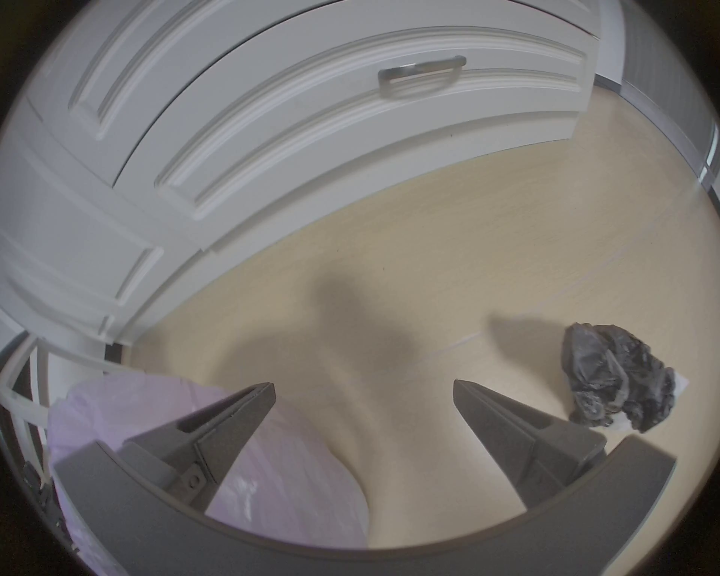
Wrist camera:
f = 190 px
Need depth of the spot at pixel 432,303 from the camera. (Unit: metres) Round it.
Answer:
The image puts the spot at pixel 432,303 at a depth of 0.21 m.
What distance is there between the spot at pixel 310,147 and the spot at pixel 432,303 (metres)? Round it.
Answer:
The distance of the spot at pixel 310,147 from the spot at pixel 432,303 is about 0.24 m.
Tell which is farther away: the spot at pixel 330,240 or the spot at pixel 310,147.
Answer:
Checking the spot at pixel 330,240 against the spot at pixel 310,147, the farther from the camera turns out to be the spot at pixel 330,240.
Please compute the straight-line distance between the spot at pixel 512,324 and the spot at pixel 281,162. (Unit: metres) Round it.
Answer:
The estimated distance from the spot at pixel 281,162 to the spot at pixel 512,324 is 0.33 m.
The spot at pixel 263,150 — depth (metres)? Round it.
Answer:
In camera coordinates, the spot at pixel 263,150 has a depth of 0.18 m.
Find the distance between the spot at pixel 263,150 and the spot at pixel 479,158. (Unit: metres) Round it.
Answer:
The direct distance between the spot at pixel 263,150 and the spot at pixel 479,158 works out to 0.34 m.
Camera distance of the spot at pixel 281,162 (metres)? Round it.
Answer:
The spot at pixel 281,162 lies at roughly 0.21 m from the camera.
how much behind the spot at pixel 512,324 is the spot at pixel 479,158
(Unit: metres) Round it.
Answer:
The front-to-back separation from the spot at pixel 512,324 back to the spot at pixel 479,158 is 0.09 m.
